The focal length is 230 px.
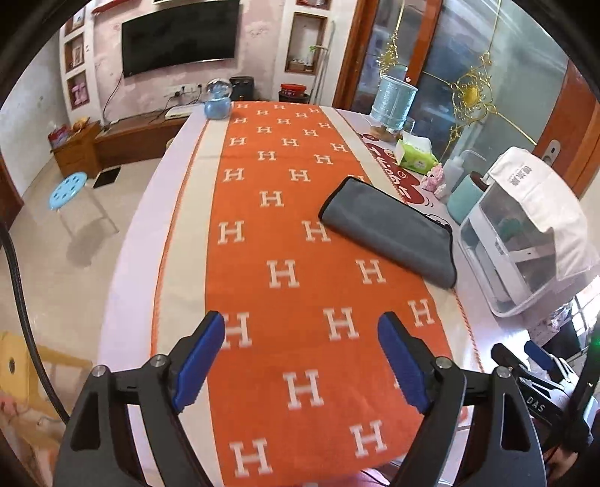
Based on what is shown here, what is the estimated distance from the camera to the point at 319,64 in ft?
5.051

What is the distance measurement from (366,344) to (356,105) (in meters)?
1.726

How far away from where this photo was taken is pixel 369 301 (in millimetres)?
346

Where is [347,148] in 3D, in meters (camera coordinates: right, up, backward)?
(0.152, 0.323, -0.650)

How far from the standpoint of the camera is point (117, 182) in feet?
4.908

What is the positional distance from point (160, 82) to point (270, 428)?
8.272 feet

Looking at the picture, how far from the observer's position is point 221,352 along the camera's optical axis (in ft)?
0.875

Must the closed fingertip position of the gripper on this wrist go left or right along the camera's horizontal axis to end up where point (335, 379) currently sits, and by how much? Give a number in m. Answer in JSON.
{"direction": "right", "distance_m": 0.048}

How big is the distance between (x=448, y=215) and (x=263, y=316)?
0.557 m

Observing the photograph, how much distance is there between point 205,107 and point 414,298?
85.7cm

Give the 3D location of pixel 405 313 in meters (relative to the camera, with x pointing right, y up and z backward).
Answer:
(0.175, -0.098, -0.340)

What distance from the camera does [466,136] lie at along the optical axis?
54.7 cm

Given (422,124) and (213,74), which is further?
(213,74)

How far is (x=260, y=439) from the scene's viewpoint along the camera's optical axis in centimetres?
20.6

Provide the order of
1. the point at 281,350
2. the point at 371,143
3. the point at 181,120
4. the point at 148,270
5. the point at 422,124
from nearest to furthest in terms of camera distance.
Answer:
the point at 281,350 → the point at 148,270 → the point at 371,143 → the point at 422,124 → the point at 181,120

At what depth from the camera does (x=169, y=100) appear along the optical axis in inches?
62.50

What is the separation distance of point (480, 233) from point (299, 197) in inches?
15.95

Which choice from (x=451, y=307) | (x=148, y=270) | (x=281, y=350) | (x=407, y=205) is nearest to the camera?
(x=281, y=350)

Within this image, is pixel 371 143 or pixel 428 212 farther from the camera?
pixel 371 143

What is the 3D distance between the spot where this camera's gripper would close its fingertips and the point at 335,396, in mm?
198

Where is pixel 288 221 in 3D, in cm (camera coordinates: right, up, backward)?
(-1.9, 5.9, -42.3)

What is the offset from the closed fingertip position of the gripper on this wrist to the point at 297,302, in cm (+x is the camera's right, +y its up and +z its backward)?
(-0.1, -3.6, -19.7)

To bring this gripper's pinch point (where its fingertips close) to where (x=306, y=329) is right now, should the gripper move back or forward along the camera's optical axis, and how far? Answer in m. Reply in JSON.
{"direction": "forward", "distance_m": 0.174}

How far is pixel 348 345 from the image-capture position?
0.298 m

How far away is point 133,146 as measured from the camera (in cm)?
154.8

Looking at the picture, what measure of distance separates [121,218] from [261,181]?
1449 mm

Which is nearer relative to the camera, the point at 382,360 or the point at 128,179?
the point at 382,360
